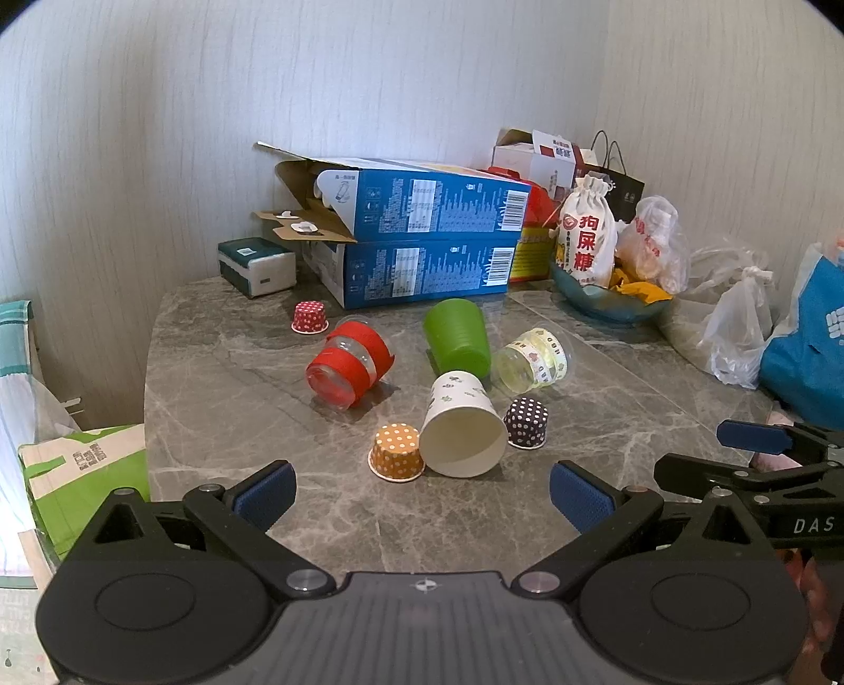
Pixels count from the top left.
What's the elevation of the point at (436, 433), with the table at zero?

Relative to the table, the height of the point at (436, 433) is 4 cm.

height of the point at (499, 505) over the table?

Measured up from the table, the point at (499, 505) is at 0 cm.

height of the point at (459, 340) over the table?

The point at (459, 340) is 5 cm above the table.

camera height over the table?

The lens's height over the table is 25 cm.

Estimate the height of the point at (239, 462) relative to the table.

Measured up from the table, the point at (239, 462) is at 0 cm.

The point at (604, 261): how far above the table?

The point at (604, 261) is 11 cm above the table.

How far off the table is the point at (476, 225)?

Relative to the table, the height of the point at (476, 225) is 12 cm.

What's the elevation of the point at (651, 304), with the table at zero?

The point at (651, 304) is 7 cm above the table.

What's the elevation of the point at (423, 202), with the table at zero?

Relative to the table, the height of the point at (423, 202) is 16 cm.

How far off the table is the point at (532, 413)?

The point at (532, 413) is 3 cm above the table.

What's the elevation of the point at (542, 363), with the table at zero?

Measured up from the table, the point at (542, 363) is at 5 cm.

